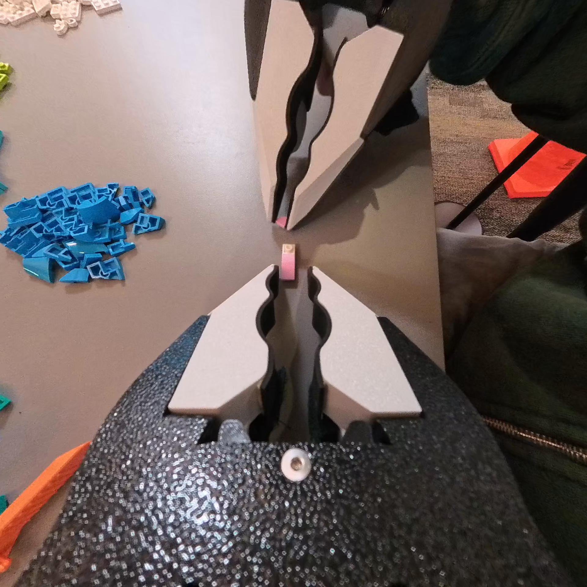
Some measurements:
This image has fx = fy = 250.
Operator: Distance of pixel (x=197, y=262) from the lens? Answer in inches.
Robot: roughly 6.3in
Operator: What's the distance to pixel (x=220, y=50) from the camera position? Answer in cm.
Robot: roughly 22.9cm
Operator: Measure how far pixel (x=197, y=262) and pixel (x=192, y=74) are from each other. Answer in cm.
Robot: roughly 18.5cm
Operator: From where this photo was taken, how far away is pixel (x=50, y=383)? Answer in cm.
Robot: roughly 13.5cm
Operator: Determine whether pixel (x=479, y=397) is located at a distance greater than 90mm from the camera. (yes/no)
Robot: yes
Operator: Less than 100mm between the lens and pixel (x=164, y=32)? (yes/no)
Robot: no
